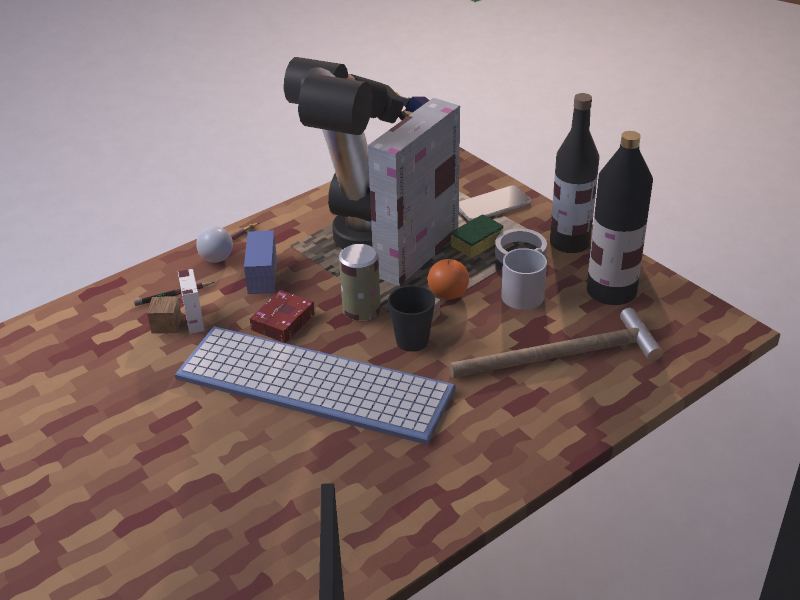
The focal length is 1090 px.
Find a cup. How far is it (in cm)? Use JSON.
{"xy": [411, 316], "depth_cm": 174.3}
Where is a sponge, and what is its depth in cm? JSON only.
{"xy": [476, 235], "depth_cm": 200.3}
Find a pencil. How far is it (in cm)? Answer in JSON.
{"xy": [168, 294], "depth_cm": 192.8}
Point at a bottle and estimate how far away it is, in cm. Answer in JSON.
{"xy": [575, 183], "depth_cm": 191.9}
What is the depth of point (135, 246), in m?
3.244
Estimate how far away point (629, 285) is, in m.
1.868
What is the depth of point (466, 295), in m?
1.919
